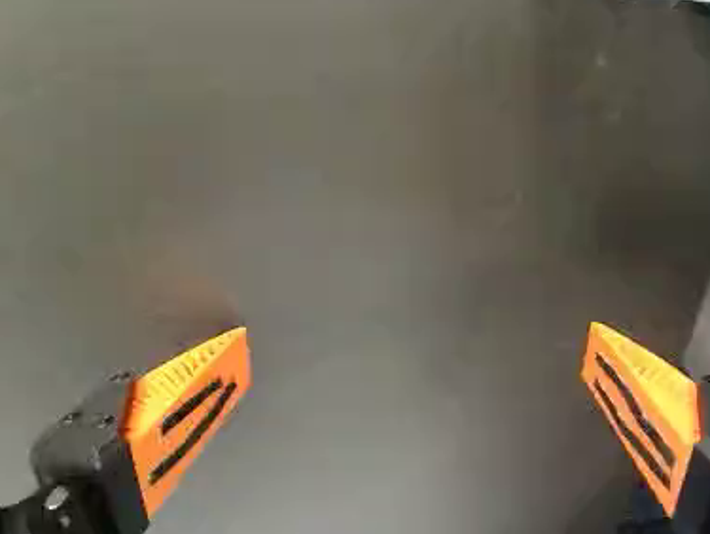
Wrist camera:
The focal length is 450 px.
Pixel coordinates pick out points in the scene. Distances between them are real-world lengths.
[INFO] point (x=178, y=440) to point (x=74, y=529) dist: 45 millimetres
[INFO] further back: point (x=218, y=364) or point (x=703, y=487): point (x=218, y=364)
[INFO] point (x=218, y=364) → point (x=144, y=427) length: 38 millimetres
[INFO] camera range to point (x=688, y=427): 116 millimetres
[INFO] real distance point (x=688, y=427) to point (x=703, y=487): 15 millimetres
